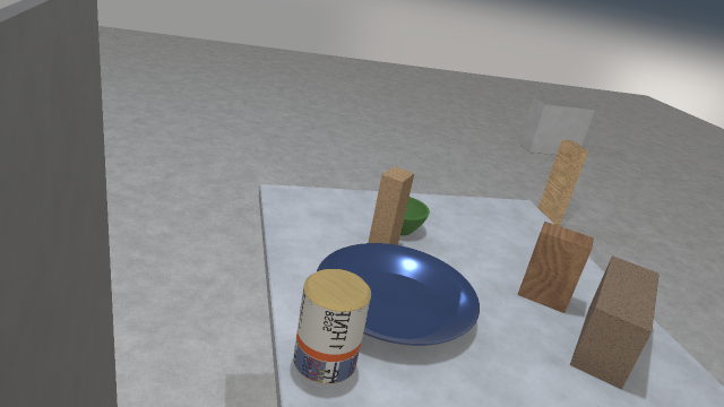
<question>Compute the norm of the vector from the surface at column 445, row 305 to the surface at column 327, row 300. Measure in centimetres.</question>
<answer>26.4</answer>
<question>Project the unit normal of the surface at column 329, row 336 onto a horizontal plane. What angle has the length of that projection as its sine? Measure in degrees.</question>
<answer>90</answer>
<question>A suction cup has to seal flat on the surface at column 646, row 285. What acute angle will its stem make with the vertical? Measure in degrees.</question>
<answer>0</answer>
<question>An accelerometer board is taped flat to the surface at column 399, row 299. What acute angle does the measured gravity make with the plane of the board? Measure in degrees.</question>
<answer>90</answer>
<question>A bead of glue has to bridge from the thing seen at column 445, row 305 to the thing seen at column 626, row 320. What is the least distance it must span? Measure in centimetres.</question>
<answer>12.8</answer>
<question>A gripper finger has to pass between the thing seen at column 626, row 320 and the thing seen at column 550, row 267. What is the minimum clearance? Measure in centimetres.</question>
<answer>2.9</answer>
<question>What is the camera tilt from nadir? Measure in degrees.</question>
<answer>64</answer>
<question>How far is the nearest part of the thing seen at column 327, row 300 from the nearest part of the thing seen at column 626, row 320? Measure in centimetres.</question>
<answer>28.6</answer>
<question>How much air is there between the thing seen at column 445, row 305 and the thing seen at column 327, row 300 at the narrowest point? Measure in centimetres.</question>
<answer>0.8</answer>
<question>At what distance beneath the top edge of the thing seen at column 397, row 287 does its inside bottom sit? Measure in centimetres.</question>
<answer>2.7</answer>
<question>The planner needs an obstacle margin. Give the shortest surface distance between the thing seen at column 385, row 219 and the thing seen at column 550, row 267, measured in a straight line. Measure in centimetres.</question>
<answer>20.5</answer>
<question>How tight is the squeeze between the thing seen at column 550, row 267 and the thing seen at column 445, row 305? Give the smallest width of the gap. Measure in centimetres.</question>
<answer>9.4</answer>
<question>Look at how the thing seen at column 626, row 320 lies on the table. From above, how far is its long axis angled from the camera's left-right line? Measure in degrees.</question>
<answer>59</answer>
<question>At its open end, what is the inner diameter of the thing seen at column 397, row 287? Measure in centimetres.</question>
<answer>22.7</answer>
